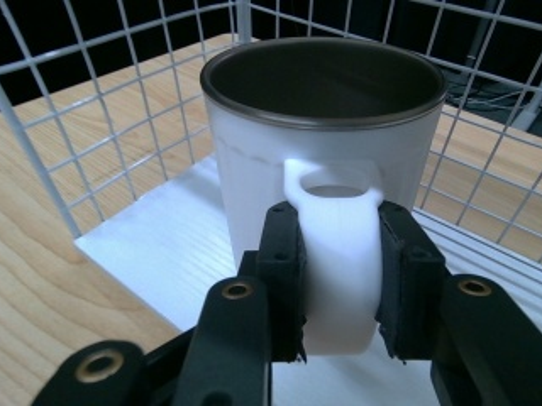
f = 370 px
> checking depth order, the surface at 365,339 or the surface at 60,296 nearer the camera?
Closer: the surface at 365,339
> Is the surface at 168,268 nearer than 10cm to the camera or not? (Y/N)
N
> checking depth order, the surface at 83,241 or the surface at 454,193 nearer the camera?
Closer: the surface at 83,241
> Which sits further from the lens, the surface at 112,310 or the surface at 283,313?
I think the surface at 112,310.
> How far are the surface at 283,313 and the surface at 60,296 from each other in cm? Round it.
19cm
